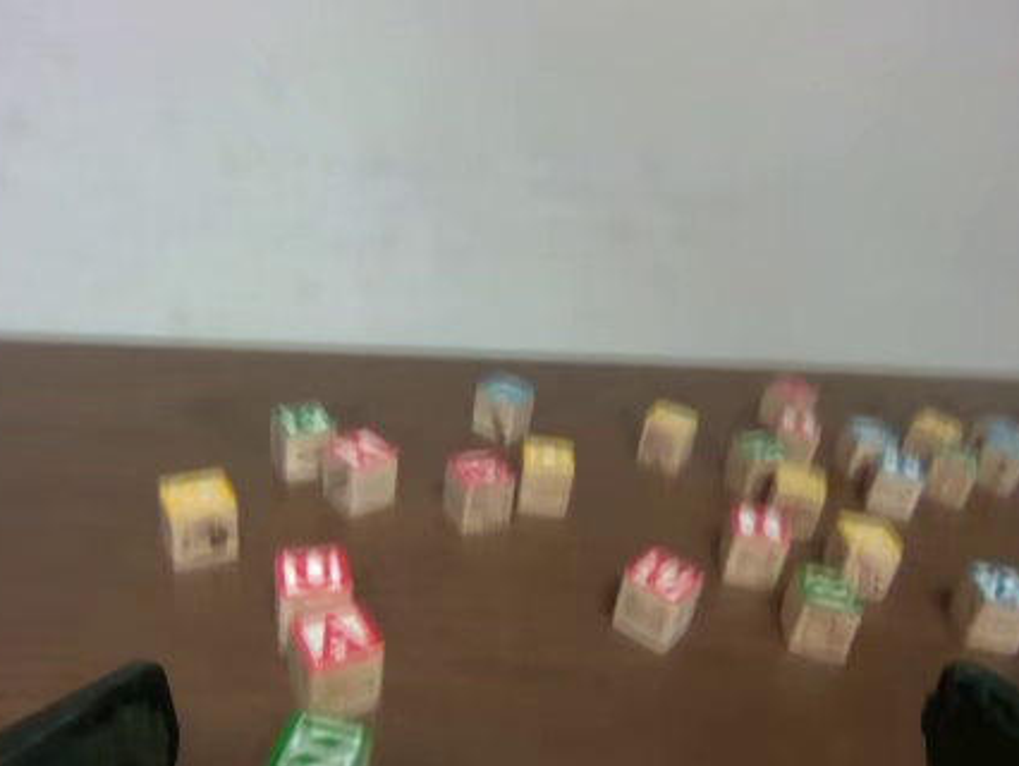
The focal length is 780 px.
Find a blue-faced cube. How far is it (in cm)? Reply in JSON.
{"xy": [998, 602], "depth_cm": 40.0}
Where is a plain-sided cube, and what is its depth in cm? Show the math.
Position in the image: (663, 578)
Opposite edges: (636, 639), (676, 558)
Apparent span = sqrt((676 - 636)^2 + (639 - 558)^2) = 90 px
True span ≈ 4.4 cm
Distance from the camera = focal length * true span / apparent span = 780 * 4.4 / 90 = 38.1 cm
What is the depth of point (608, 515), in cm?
46.5
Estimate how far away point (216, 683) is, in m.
0.312
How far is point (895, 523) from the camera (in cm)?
51.5
